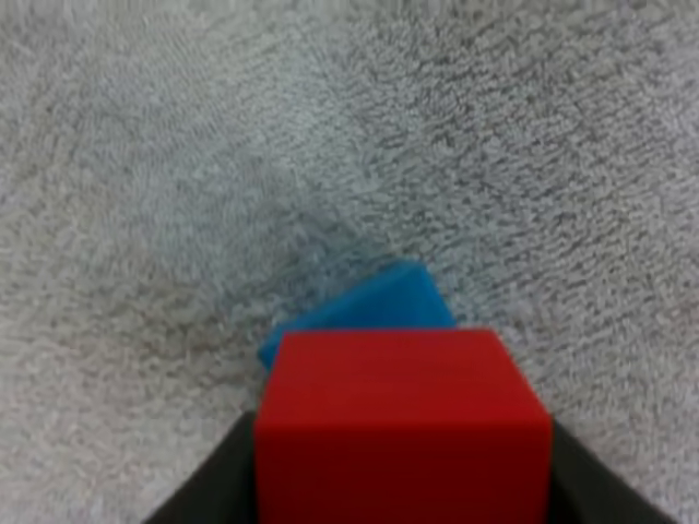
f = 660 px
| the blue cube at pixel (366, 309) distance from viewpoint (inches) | 5.3 |
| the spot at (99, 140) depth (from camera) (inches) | 5.7 |
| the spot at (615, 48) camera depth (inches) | 5.8 |
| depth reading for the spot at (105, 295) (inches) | 5.9 |
